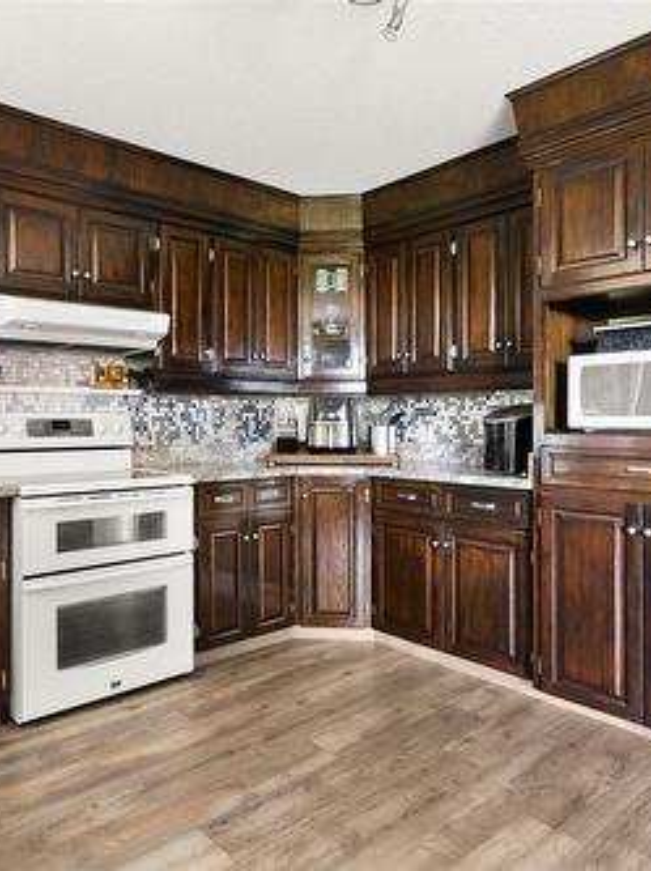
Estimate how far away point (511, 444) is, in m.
3.21
